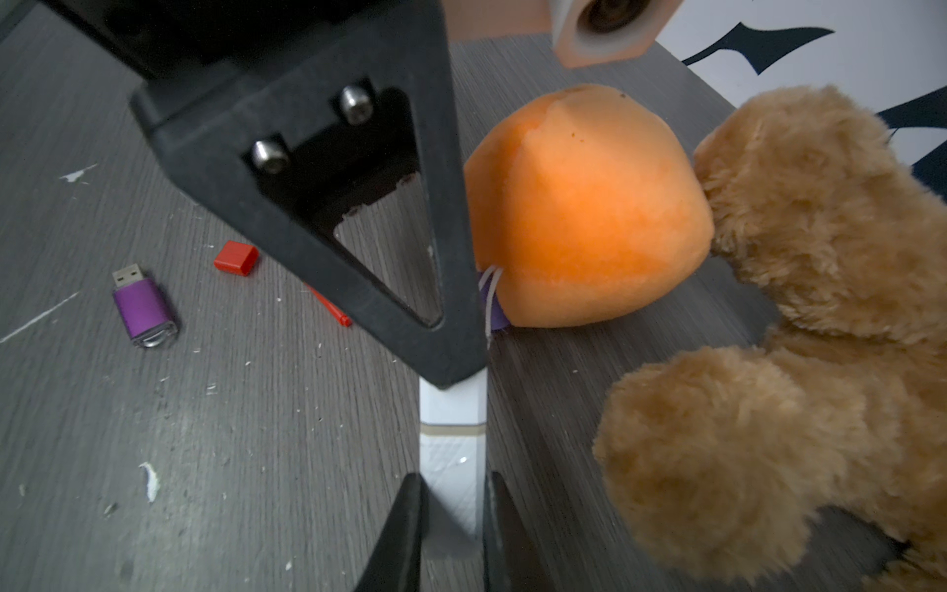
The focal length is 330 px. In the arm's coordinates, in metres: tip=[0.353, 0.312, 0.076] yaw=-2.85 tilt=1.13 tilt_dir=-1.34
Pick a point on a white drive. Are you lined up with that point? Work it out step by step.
White drive: at (450, 430)
Going straight down, the gripper lands at: (458, 487)
Error right in the picture: about -0.004 m
Error up in the picture: about 0.010 m
Picture right, in the arm's axes = (cos(yaw), sin(yaw)) = (cos(-2.85), sin(-2.85)) = (-0.958, -0.287)
Picture up, in the arm's axes = (-sin(yaw), cos(yaw)) = (0.287, -0.958)
Move = error right * picture right + error up * picture up = -0.004 * (-0.958, -0.287) + 0.010 * (0.287, -0.958) = (0.007, -0.008) m
Goal = tip + move = (0.353, 0.312) + (0.007, -0.008) = (0.360, 0.304) m
Distance to move = sqrt(0.007^2 + (-0.008)^2) = 0.011 m
Lined up (within 0.02 m)? 0.011 < 0.02, so yes
